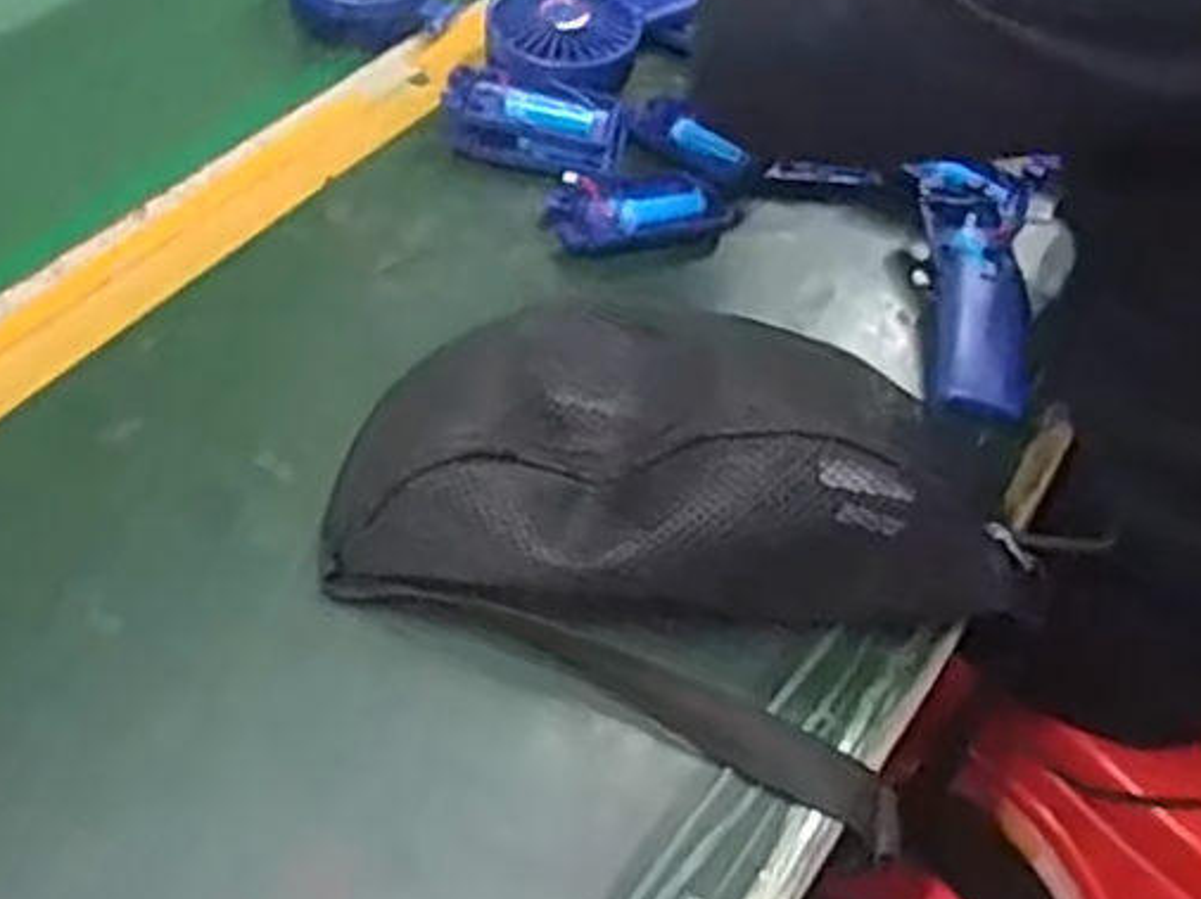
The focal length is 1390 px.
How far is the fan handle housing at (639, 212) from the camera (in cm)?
73.9
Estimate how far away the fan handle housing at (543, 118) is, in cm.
77.3
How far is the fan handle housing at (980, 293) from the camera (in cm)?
72.6
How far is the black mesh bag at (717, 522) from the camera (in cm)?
57.3
